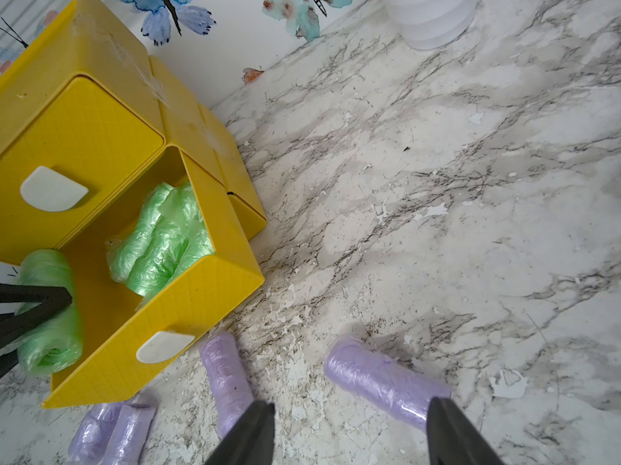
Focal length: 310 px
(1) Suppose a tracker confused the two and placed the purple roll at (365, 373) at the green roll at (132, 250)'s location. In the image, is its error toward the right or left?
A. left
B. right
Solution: A
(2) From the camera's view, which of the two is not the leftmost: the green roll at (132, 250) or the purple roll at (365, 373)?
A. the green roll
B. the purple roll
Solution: B
